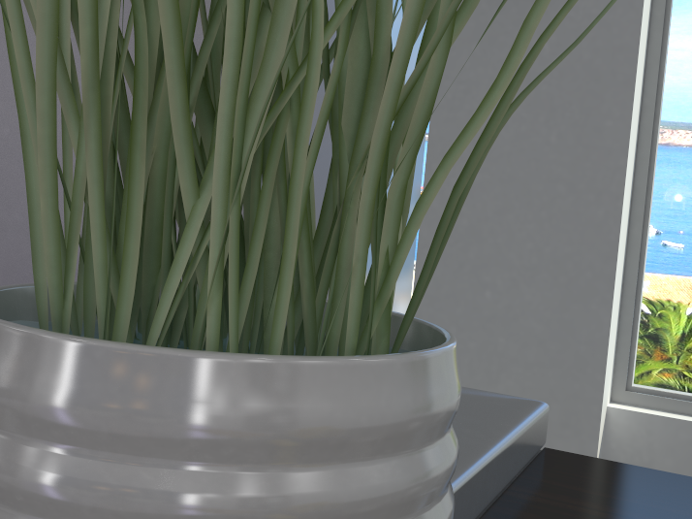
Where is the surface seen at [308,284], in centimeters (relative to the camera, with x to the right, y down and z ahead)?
(-1, 1, 22)

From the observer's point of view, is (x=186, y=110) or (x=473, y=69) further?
(x=473, y=69)

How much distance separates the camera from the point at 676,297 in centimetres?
325

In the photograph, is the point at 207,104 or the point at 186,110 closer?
the point at 186,110

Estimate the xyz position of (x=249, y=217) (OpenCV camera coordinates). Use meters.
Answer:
(-0.03, -0.01, 0.25)

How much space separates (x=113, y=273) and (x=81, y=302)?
1.6 inches

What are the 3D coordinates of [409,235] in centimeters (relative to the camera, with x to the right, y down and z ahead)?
(2, -1, 22)

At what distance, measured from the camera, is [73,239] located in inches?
8.7

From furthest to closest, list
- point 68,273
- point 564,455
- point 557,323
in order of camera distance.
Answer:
1. point 557,323
2. point 564,455
3. point 68,273

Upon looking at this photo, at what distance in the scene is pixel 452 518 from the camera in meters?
0.24

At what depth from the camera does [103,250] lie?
0.22 m

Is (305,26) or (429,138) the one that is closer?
(305,26)

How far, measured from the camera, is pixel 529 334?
319cm

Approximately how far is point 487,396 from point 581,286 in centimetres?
210

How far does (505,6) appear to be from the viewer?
3.21 metres

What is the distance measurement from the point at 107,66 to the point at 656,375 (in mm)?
3343

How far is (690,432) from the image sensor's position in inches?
123

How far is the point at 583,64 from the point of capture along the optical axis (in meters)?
3.10

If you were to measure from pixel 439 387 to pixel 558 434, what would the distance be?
3.09 m

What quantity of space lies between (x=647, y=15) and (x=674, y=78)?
0.86 feet

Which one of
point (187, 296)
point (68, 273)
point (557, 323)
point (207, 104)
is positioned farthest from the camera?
point (557, 323)

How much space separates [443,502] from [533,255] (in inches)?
119

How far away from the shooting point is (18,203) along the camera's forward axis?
0.42 meters
